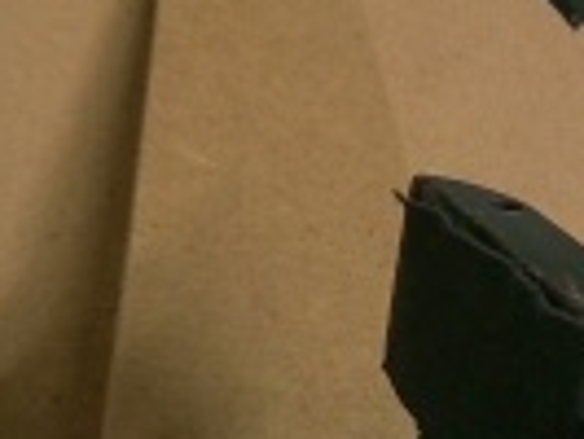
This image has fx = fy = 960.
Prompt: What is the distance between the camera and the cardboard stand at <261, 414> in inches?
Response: About 4.6 inches.

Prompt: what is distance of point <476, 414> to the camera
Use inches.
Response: About 3.6 inches.

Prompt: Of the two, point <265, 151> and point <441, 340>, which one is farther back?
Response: Point <265, 151>.

